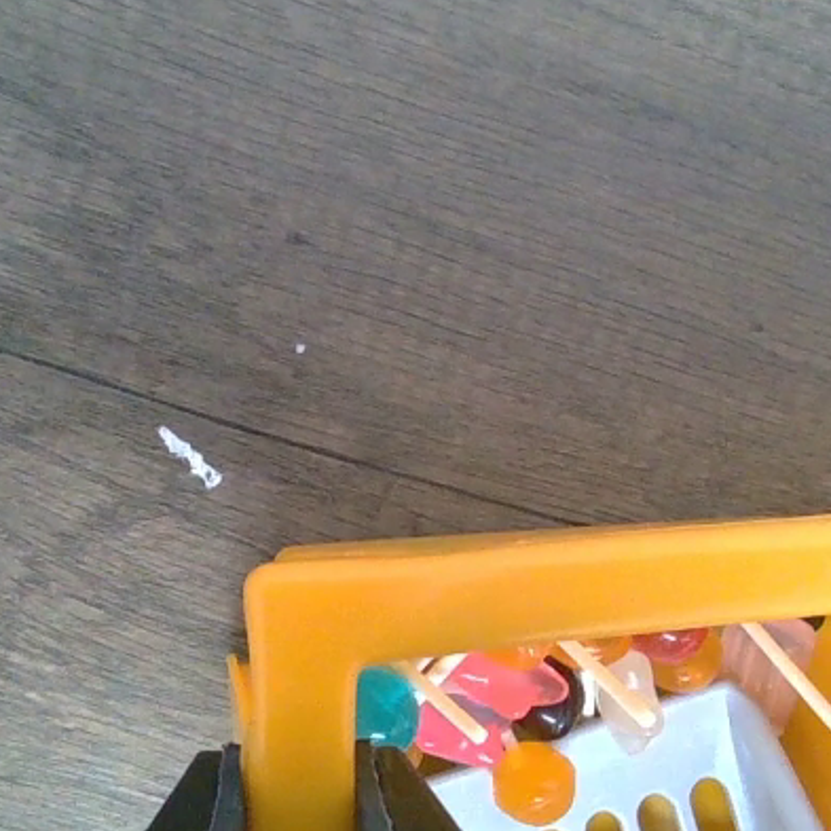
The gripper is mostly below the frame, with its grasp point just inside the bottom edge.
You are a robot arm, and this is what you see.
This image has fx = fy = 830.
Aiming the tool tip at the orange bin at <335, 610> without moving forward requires 0.3 centimetres to the right and 2.8 centimetres up.
